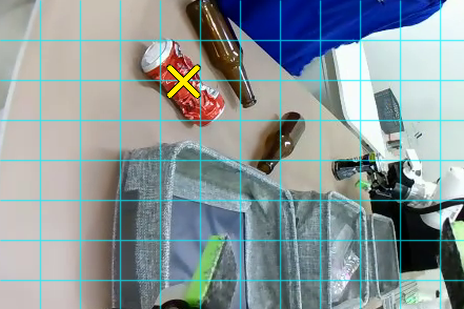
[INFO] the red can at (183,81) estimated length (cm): 12.9
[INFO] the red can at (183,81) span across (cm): 4.8
